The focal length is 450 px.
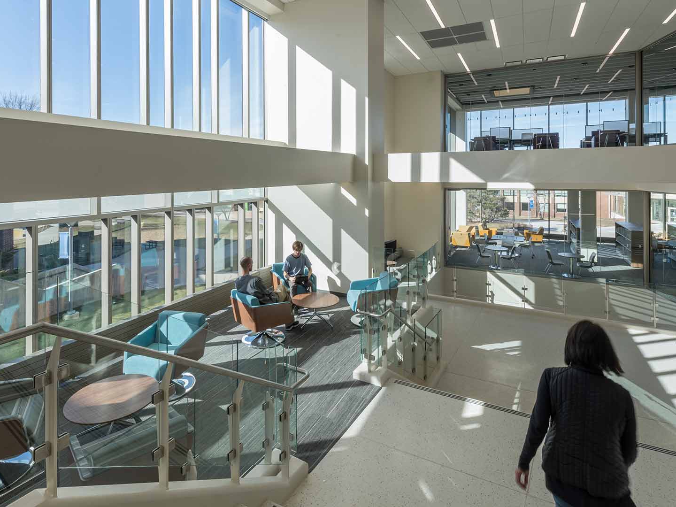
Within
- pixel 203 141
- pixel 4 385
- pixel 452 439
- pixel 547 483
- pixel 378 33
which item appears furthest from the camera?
pixel 378 33

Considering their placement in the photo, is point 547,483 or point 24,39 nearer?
point 547,483

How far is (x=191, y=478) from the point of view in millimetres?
2513

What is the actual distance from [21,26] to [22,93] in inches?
30.1

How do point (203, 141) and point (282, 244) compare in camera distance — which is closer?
point (203, 141)

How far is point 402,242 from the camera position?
15025mm

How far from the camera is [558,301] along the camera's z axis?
10163mm

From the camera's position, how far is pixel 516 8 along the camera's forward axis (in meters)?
9.63

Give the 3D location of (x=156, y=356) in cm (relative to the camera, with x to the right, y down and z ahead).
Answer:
(-87, 49, 212)

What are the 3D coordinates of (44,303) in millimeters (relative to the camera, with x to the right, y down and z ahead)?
(-3189, 538, 4816)

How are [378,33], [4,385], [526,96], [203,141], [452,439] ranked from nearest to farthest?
[4,385]
[452,439]
[203,141]
[378,33]
[526,96]

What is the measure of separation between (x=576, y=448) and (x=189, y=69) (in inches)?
318

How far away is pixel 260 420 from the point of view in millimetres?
3158

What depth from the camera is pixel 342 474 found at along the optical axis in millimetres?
3588

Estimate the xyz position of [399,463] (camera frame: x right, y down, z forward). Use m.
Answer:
(0.51, 1.75, 3.73)

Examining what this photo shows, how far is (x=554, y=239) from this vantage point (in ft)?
47.8

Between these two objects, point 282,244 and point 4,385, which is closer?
point 4,385

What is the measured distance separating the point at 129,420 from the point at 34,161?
3.16m

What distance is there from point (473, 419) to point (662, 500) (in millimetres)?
1528

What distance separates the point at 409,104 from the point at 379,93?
5.53 metres

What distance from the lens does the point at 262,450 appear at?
3244 mm

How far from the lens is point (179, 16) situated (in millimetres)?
7616

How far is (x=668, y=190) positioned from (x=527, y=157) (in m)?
5.39
